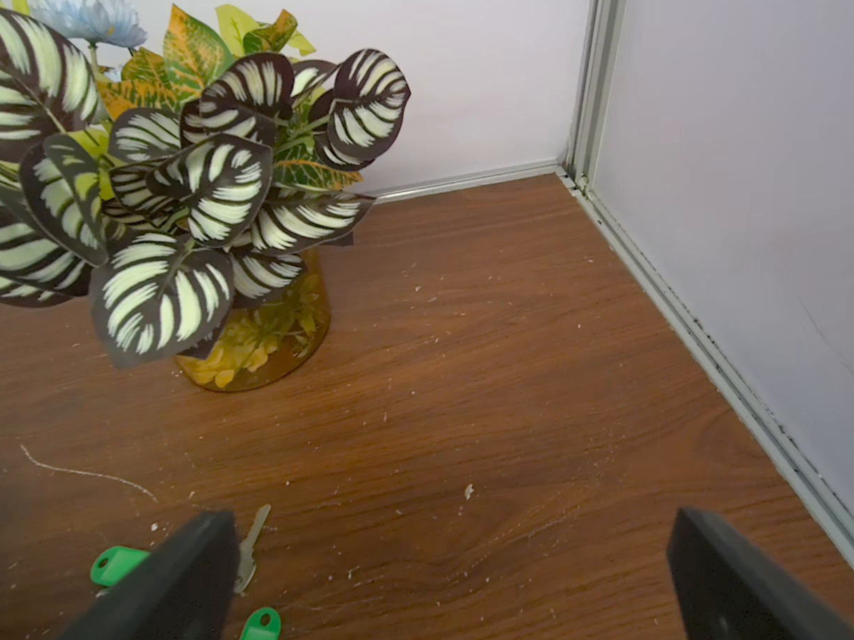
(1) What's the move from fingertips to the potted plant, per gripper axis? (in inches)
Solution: Left by 5.2 in, up by 0.9 in, forward by 5.7 in.
